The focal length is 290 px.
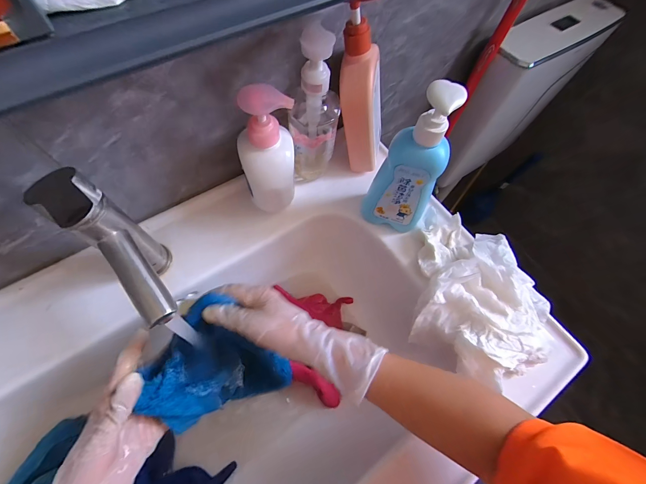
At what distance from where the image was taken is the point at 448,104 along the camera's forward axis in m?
0.253

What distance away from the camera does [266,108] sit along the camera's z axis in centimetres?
29.8

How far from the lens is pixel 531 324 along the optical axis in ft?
1.199

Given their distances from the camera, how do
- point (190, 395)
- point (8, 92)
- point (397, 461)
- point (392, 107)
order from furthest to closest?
point (392, 107) > point (397, 461) > point (190, 395) > point (8, 92)

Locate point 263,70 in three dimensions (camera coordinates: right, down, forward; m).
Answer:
(-0.070, -0.202, 0.342)

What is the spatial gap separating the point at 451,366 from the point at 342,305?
19.1 centimetres

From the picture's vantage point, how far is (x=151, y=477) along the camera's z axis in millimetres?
375

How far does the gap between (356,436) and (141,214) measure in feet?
1.422

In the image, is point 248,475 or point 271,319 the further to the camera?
point 248,475

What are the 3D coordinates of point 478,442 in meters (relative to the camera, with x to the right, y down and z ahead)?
(0.138, 0.179, 0.259)

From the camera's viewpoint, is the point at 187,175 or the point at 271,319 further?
the point at 187,175

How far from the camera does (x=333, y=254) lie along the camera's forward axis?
1.595ft

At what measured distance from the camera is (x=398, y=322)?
441 millimetres

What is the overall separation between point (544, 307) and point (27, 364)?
65.0 cm

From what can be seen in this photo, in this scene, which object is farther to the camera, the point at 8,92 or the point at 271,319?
the point at 271,319

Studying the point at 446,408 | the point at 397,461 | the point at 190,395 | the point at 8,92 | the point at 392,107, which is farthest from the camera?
the point at 392,107

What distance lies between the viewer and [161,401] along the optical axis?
0.970ft

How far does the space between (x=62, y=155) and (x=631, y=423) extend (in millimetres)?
1952

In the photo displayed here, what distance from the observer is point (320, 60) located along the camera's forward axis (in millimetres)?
307

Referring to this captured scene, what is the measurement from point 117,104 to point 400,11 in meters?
0.367

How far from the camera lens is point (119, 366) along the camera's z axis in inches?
12.26

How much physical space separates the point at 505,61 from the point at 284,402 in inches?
28.63

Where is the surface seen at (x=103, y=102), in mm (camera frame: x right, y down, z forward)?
(-202, -128, 267)
